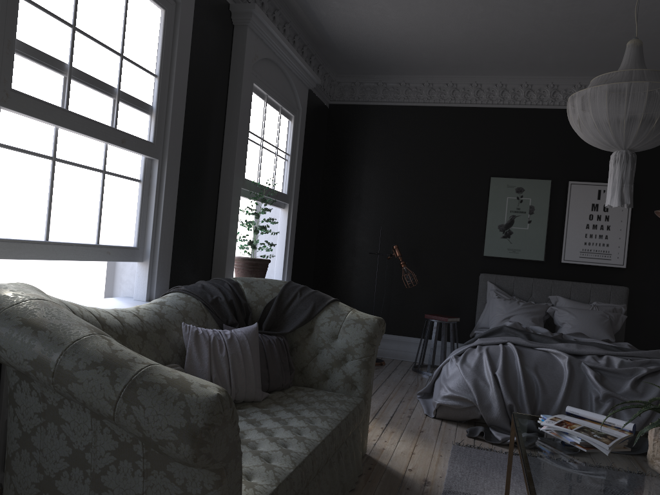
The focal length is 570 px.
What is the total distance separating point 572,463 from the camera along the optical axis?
95.0 inches

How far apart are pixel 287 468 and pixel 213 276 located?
114 inches

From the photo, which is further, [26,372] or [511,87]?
[511,87]

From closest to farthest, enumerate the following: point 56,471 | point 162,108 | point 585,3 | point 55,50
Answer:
point 56,471
point 55,50
point 162,108
point 585,3

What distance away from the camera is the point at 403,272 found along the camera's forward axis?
716 centimetres

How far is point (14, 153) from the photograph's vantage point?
9.39 feet

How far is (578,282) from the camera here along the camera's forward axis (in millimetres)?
7220

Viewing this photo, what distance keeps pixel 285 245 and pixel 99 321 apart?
4.06 m

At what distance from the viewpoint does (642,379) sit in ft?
15.4

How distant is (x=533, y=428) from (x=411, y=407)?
99.5 inches

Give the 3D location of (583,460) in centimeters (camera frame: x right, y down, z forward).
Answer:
(110, 87, 247)

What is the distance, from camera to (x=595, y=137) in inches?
152

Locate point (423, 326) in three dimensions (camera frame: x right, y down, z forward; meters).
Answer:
(1.29, 0.93, 7.84)

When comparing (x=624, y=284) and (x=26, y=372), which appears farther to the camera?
(x=624, y=284)

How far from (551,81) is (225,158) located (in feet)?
15.2

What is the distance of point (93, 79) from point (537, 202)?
5812mm

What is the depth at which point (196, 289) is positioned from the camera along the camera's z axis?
3.71 metres

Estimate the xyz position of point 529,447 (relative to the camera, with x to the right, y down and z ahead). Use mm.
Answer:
(901, 853, 2582)

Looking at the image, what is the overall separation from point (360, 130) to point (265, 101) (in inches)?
102

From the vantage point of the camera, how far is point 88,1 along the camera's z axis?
319cm

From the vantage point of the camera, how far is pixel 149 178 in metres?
3.96

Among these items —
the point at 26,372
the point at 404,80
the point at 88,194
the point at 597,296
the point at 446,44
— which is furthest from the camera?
the point at 404,80

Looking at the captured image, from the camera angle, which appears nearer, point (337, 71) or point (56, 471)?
point (56, 471)
